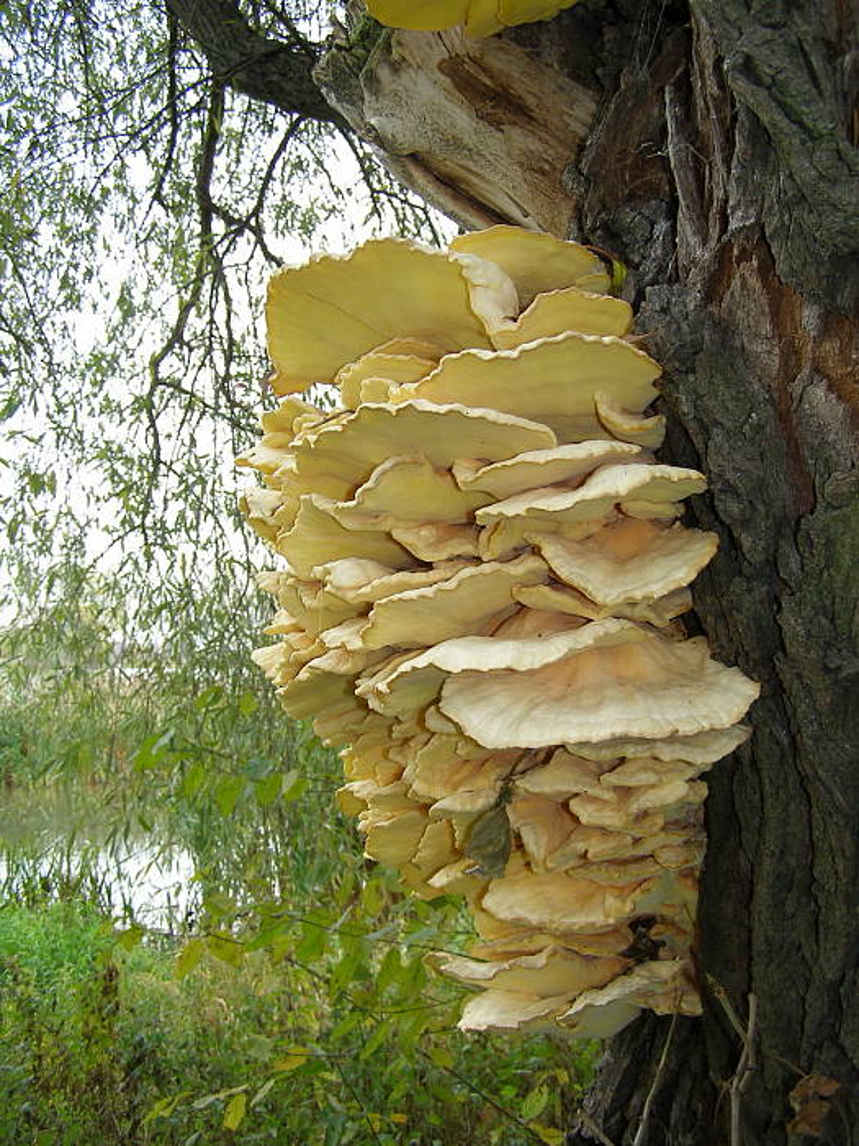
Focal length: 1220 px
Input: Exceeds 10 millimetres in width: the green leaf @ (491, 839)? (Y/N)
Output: Y
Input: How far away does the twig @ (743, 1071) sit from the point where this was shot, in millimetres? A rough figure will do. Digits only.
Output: 886
